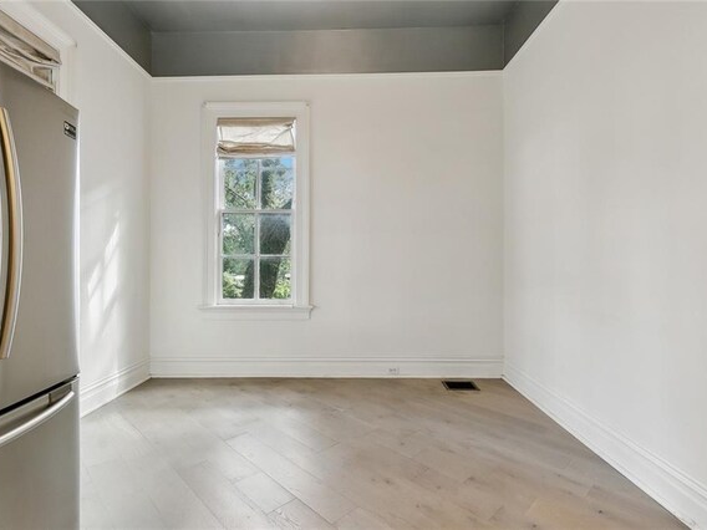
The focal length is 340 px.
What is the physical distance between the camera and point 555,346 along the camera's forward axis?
7.53 feet

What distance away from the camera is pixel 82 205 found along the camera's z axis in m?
2.19

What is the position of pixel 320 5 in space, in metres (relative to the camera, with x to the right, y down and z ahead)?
(-0.27, -2.09, 2.71)

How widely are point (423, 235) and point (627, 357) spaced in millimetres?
1658

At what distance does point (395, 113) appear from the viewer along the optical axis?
3.00 meters

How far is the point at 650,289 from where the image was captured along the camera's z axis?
1.59 meters

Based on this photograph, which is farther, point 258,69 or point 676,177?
point 258,69

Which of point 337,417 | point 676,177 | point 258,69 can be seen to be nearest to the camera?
point 676,177

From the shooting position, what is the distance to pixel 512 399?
2.55 m

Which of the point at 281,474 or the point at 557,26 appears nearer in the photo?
the point at 281,474

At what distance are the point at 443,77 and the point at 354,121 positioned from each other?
0.87 meters

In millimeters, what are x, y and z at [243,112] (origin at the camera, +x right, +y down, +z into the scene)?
(-1001, -1379, 3007)

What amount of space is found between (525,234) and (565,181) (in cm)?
56

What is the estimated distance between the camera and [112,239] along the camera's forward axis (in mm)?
2496

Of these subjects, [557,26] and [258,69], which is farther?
[258,69]

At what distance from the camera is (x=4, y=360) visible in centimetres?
92

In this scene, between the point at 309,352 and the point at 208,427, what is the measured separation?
110 centimetres

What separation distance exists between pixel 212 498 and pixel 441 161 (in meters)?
2.85

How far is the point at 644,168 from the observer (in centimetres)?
163

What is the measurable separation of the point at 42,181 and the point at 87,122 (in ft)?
5.32

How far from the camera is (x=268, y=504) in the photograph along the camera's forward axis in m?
1.41

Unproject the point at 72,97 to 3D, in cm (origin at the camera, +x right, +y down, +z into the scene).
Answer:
(-182, -108, 211)

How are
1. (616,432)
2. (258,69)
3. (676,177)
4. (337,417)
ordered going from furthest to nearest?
(258,69) → (337,417) → (616,432) → (676,177)
